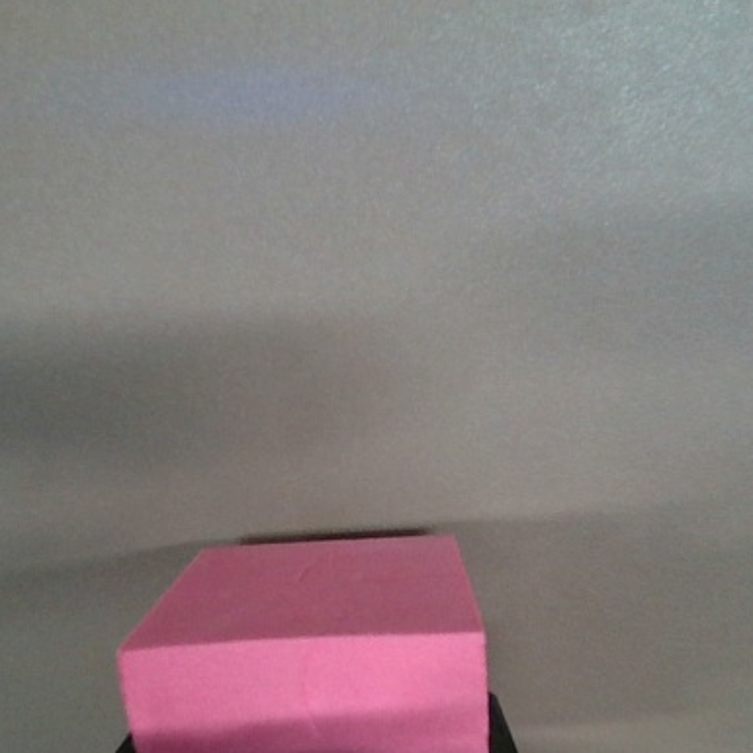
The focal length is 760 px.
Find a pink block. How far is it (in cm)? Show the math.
Pixel: (304, 679)
Edges: (135, 739), (485, 720)
Size in the image = √((485 − 135)² + (739 − 720)²) = 351 px
True size ≈ 5.5 cm
Depth = focal length × true size ÷ size in the image = 760 × 5.5 ÷ 351 = 11.9 cm
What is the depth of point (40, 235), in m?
0.165
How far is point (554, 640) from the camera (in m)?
0.193
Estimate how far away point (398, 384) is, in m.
0.174
